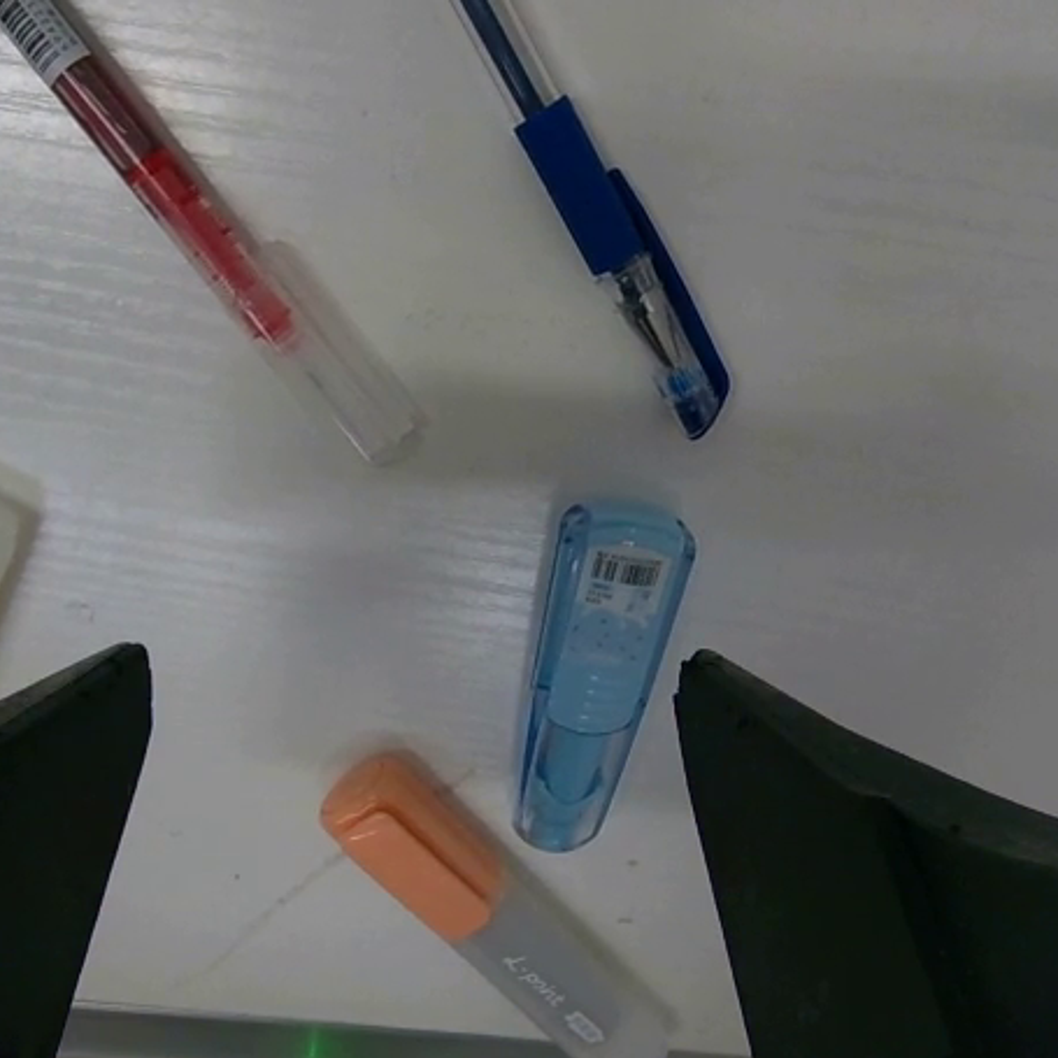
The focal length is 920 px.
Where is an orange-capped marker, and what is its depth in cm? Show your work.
Pixel: (496, 910)
Edges: (463, 956), (537, 882)
Size in the image = sqrt((537 - 463)**2 + (956 - 882)**2) = 105 px
Physical size ~ 2.5 cm
Depth = focal length * physical size / size in the image = 920 * 2.5 / 105 = 21.9 cm
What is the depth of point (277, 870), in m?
0.224
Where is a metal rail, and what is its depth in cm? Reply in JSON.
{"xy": [382, 1049], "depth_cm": 25.6}
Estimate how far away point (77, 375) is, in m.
0.175
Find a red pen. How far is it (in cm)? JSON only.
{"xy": [205, 233], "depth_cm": 15.9}
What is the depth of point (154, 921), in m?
0.230
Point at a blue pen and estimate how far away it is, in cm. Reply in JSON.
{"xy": [601, 210], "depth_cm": 15.8}
